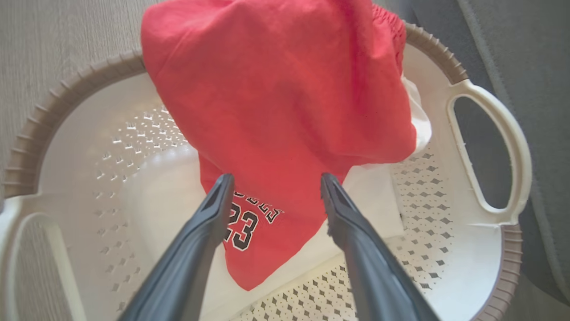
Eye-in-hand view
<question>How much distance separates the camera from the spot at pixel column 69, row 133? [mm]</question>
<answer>113 millimetres.</answer>
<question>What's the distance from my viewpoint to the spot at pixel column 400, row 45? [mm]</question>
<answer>138 millimetres.</answer>
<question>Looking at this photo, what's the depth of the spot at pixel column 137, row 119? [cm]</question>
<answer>14 centimetres.</answer>
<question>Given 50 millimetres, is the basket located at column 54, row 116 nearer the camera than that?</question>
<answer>No.</answer>
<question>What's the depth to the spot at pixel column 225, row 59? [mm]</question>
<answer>119 millimetres.</answer>
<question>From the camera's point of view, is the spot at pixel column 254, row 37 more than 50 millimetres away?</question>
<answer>Yes.</answer>
